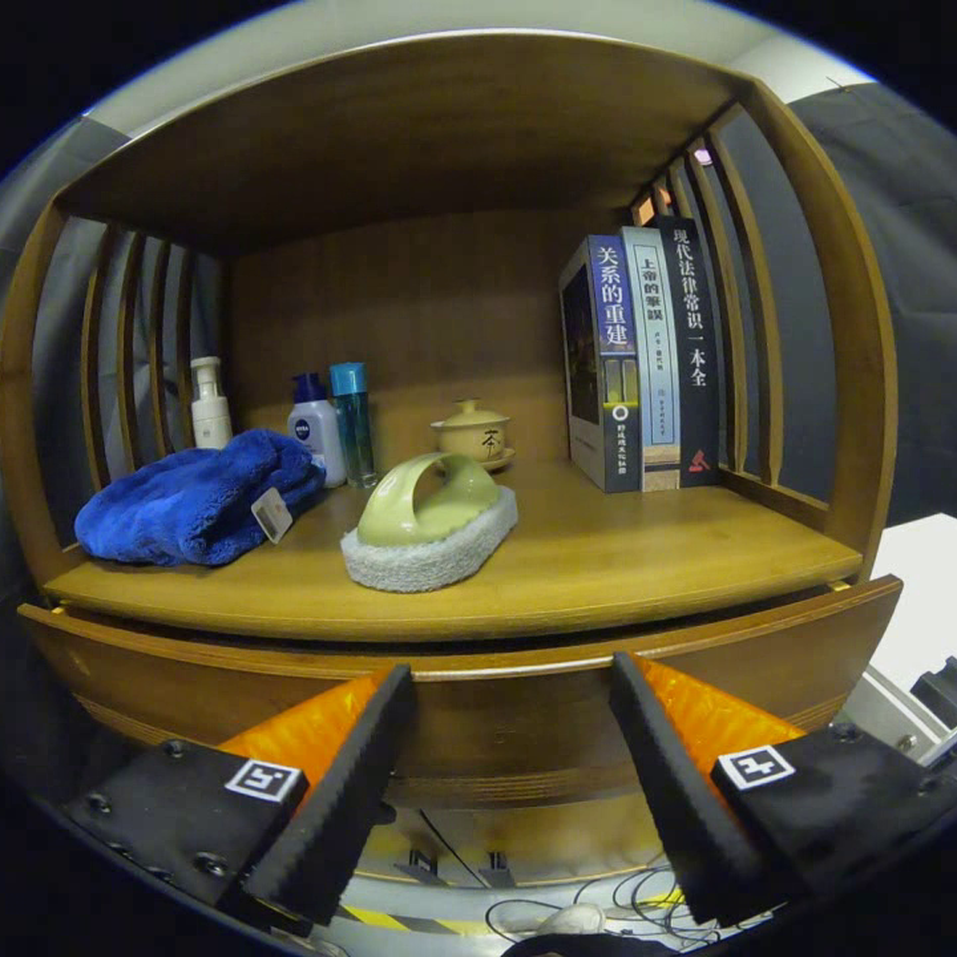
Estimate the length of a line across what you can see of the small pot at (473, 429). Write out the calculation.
Physical size ≈ 6.8 cm
Opposite edges: (441, 421), (506, 437)
Size in the image = √((506 - 441)² + (437 - 421)²) = 67 px
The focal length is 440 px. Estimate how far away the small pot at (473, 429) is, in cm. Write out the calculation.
Depth = focal length × physical size / size in the image = 440 × 6.8 / 67 = 44.7 cm
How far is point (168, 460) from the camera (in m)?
0.313
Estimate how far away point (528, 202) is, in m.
0.423
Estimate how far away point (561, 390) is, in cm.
51.4
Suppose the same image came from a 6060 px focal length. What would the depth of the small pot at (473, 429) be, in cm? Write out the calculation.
Depth = focal length × physical size / size in the image = 6060 × 6.8 / 67 = 615.0 cm
